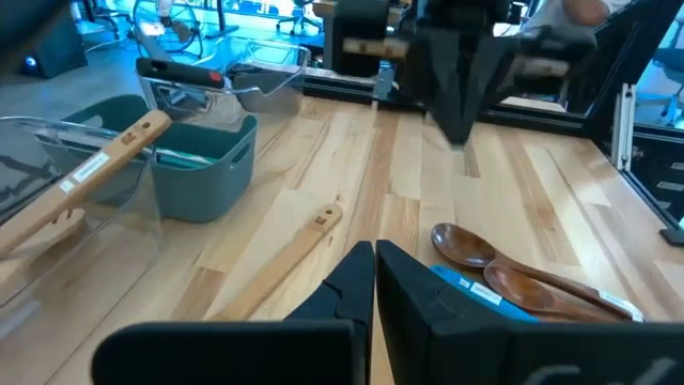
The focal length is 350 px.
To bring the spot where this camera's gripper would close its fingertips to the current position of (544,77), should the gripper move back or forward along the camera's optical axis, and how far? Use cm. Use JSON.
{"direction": "forward", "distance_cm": 16.1}

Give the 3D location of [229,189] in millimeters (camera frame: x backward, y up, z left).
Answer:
(-381, 7, 127)

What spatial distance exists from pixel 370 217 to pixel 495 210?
6.55 inches

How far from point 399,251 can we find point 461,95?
0.581 ft

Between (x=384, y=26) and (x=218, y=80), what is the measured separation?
299 millimetres

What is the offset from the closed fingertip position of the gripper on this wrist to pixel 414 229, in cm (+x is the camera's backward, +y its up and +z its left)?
(-29.2, -2.0, -7.1)

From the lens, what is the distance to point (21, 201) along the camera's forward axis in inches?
14.06

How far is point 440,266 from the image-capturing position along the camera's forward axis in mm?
344

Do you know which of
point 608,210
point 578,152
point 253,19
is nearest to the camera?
point 608,210

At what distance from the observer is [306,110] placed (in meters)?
0.652

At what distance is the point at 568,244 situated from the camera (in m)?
0.400

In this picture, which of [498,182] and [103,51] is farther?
[103,51]

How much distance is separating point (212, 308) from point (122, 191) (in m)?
0.159

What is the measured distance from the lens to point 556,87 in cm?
27.1

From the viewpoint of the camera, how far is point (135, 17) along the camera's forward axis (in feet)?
11.577

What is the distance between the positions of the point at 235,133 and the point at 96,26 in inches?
177.37

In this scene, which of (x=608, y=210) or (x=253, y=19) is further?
(x=253, y=19)

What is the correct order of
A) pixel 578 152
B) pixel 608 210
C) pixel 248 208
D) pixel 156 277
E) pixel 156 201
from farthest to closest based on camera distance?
pixel 578 152 > pixel 608 210 > pixel 248 208 > pixel 156 201 > pixel 156 277

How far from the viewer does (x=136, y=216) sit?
0.333 meters

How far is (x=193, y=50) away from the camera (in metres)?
3.465

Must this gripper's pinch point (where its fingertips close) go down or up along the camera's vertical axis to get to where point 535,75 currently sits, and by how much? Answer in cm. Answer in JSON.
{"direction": "up", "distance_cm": 11.5}

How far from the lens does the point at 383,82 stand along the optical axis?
2.338 feet

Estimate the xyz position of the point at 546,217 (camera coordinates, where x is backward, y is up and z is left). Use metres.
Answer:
(-0.439, -0.028, -0.259)

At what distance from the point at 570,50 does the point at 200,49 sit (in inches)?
151.73

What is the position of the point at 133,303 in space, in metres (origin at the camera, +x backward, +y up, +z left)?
(-0.293, -0.092, 0.181)

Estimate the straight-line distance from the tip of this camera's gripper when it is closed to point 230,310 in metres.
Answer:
0.226

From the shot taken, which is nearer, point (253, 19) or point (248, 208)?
point (248, 208)
